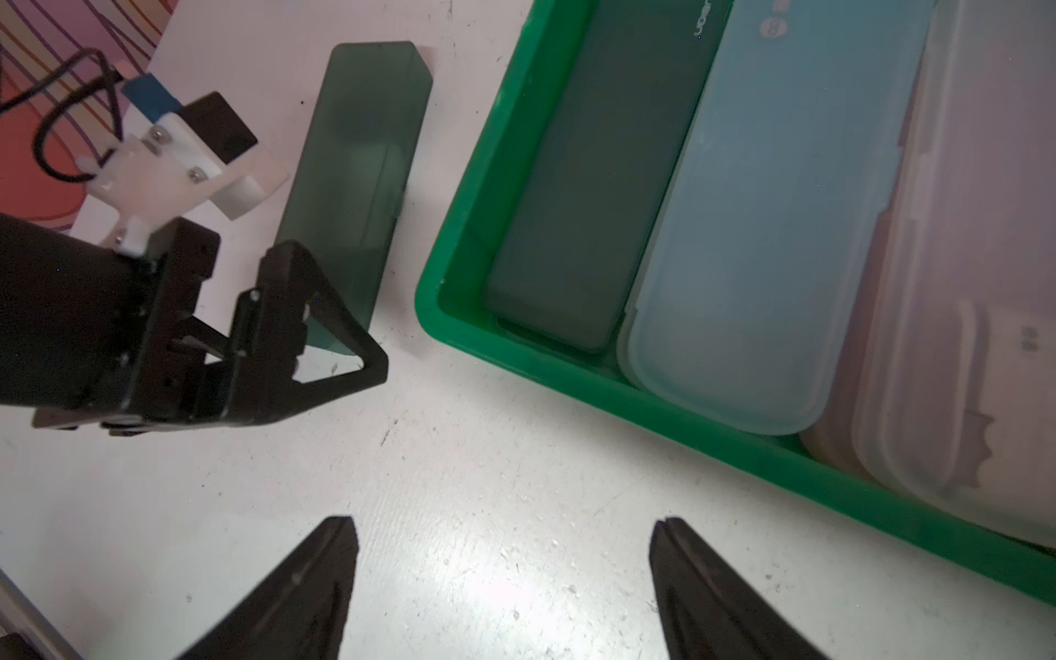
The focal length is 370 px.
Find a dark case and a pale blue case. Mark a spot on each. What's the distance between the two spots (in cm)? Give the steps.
Dark case: pixel (589, 190), depth ≈ 19.1 cm
Pale blue case: pixel (759, 229), depth ≈ 16.8 cm
Difference across the image ≈ 7.7 cm
Depth difference = 19.1 - 16.8 = 2.3 cm
Distance = √(difference across the image² + depth difference²) = √(7.7² + 2.3²) = 8.0 cm
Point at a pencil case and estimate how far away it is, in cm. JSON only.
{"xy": [353, 171], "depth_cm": 24.3}
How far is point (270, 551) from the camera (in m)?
0.225
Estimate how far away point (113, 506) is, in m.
0.260
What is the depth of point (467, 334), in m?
0.157
